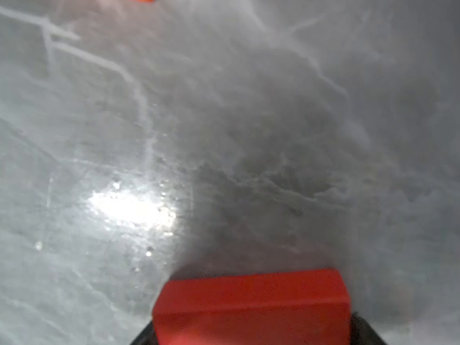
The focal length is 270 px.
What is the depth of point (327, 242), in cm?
8.9
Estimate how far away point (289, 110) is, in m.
0.076
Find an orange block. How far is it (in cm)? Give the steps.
Pixel: (256, 326)
Edge pixels: (156, 334), (350, 320)
Size in pixels = √((350 − 156)² + (334 − 320)²) = 195 px
Real size ≈ 6.0 cm
Distance from the camera = focal length × real size ÷ size in pixels = 270 × 6.0 ÷ 195 = 8.3 cm
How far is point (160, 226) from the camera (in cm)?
8.8
